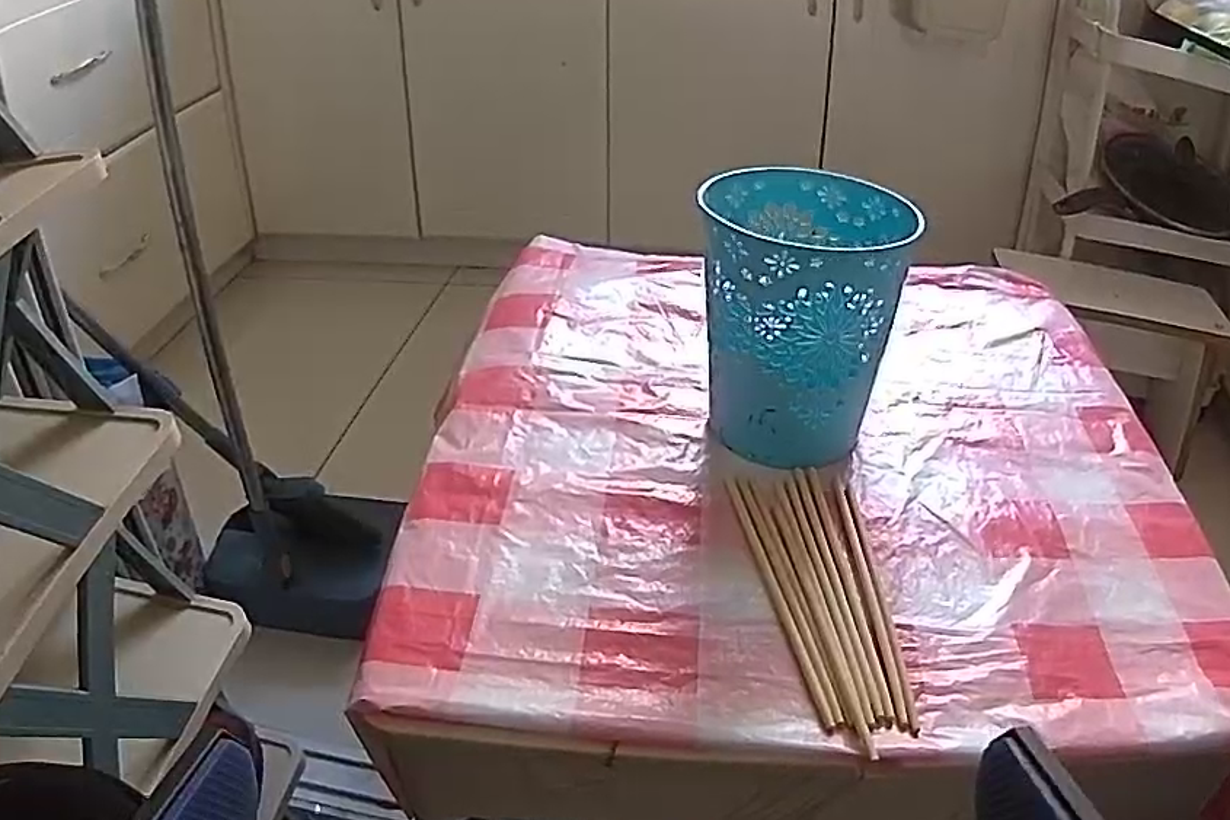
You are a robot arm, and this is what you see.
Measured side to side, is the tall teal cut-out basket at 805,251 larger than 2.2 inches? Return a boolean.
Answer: True
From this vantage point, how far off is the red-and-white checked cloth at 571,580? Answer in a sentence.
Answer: Seen from the camera, the red-and-white checked cloth at 571,580 lies at a depth of 18.9 inches.
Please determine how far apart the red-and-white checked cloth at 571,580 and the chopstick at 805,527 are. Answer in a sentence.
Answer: Taking depth into account, the red-and-white checked cloth at 571,580 and the chopstick at 805,527 are 5.6 inches apart.
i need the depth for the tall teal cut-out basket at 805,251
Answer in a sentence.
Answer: The camera sees the tall teal cut-out basket at 805,251 at a depth of 18.1 inches.
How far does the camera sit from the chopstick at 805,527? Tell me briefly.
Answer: The scene depth at the chopstick at 805,527 is 20.3 inches.
